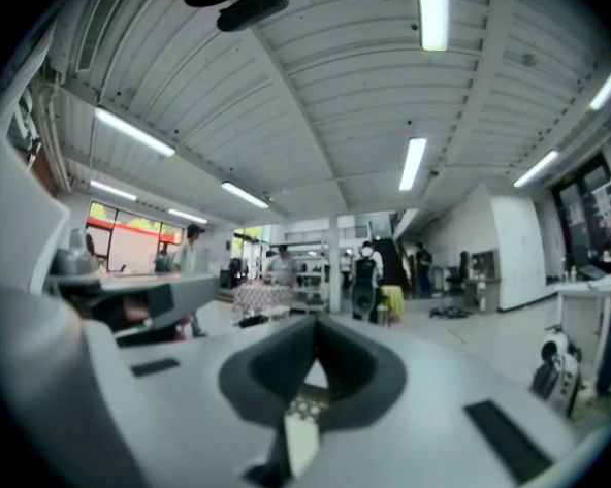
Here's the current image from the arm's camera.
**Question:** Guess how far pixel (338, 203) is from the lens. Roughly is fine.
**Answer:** 4.1 meters

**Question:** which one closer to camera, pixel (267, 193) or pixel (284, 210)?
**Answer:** pixel (267, 193)

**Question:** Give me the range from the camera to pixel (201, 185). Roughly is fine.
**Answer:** 3.1 meters

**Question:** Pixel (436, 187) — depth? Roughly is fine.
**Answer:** 2.5 meters

